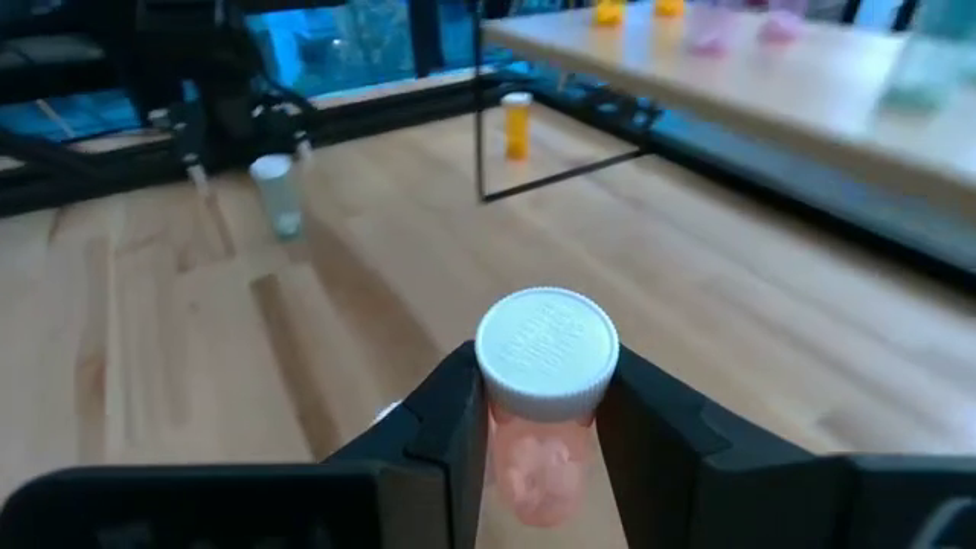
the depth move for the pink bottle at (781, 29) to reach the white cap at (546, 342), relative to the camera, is closer
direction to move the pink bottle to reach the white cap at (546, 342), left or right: left
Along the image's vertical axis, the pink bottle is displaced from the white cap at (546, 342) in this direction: up.
